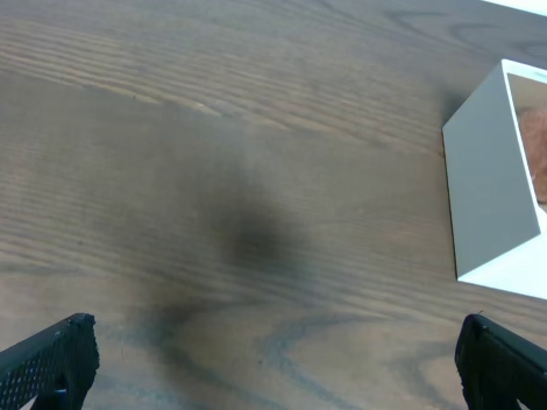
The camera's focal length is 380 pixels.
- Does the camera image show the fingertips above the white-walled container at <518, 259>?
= No.
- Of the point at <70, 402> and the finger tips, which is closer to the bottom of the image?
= The point at <70, 402>.
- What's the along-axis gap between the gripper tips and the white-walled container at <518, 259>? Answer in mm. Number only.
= 168
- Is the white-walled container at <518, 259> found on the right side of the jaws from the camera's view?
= Yes.
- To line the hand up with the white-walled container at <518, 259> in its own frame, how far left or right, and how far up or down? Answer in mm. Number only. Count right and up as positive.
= [190, -94]
